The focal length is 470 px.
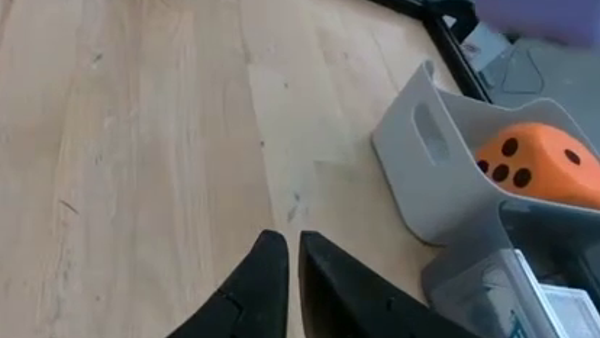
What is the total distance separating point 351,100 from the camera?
463 millimetres

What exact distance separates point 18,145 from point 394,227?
0.904ft

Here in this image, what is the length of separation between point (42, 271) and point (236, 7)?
1.074 feet

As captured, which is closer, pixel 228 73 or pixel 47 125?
pixel 47 125

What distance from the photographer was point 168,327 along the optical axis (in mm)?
240

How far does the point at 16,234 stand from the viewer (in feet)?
0.736

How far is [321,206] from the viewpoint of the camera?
1.159ft

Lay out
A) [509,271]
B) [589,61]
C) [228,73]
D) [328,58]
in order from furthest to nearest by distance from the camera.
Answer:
[589,61], [328,58], [228,73], [509,271]

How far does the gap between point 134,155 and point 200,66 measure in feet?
0.391

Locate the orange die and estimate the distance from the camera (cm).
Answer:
[541, 167], 39.6 cm

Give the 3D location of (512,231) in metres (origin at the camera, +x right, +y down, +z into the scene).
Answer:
(0.157, 0.046, 0.370)

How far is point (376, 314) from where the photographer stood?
67 mm

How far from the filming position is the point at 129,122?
306 millimetres

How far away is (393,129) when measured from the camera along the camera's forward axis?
0.410 m

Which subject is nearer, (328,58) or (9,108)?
(9,108)

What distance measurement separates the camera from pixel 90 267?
0.771 ft

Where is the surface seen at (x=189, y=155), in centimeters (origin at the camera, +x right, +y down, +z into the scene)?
(-7.6, -0.9, 31.6)

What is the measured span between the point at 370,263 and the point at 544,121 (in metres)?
0.249
